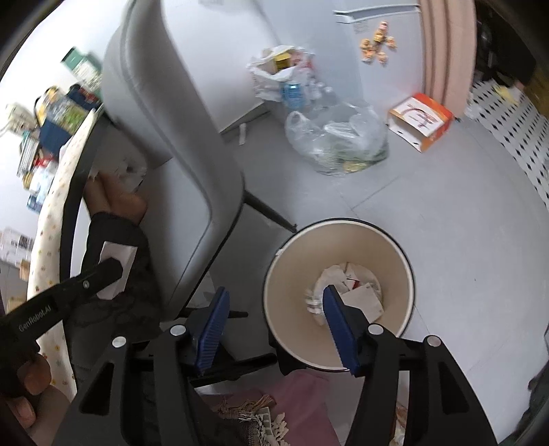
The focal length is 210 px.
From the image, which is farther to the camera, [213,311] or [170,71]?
[170,71]

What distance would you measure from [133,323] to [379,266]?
445 millimetres

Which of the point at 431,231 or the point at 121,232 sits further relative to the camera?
the point at 431,231

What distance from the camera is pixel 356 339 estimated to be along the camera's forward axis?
0.073m

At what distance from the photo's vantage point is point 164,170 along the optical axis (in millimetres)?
554

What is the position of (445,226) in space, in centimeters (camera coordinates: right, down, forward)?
(61.0, -3.3, 56.9)

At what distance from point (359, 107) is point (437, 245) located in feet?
1.712

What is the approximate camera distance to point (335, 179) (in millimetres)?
805

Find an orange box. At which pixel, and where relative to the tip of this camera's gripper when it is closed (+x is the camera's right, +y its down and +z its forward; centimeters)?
[420,120], offset (59.0, -50.2, 47.7)

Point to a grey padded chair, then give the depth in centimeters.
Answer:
(165,103), 20.5 centimeters

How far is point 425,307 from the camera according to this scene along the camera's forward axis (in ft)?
1.717

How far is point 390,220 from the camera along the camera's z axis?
66.5 centimetres

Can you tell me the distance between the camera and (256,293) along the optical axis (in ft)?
2.575

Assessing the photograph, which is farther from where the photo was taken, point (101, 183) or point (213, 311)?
point (101, 183)

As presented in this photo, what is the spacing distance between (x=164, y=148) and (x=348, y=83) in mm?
685

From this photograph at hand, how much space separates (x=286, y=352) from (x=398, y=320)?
0.179 m

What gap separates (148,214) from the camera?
0.521 metres

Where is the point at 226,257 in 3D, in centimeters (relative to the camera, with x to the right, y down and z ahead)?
(-20.6, 9.5, 89.2)

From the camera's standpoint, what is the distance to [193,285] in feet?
1.384
